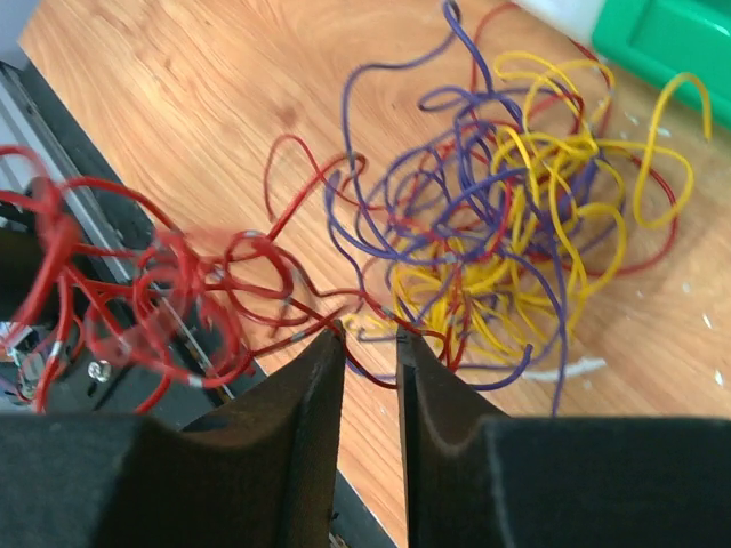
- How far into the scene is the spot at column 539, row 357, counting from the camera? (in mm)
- I'd estimate 204 millimeters.
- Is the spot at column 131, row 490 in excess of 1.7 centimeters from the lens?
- Yes
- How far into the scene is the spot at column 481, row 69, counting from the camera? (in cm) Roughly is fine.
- Depth: 24 centimeters.
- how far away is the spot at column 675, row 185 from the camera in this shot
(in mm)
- About 188 millimeters.
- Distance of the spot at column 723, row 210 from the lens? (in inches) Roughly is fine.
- Roughly 7 inches.
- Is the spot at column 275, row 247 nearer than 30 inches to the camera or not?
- Yes
